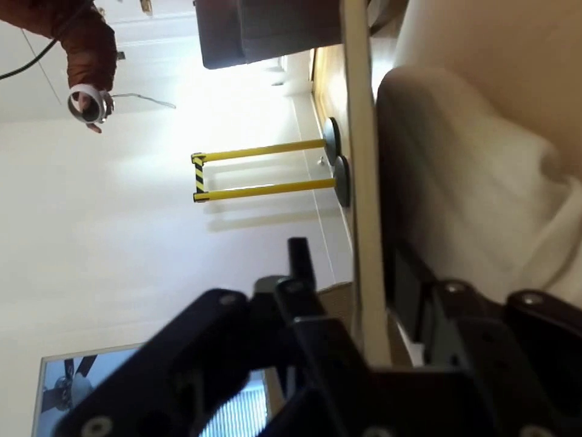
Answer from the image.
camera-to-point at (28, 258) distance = 271 centimeters
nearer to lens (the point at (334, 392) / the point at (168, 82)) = The point at (334, 392)
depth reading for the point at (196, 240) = 289 centimeters
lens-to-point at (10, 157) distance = 315 centimeters
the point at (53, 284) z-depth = 263 centimeters
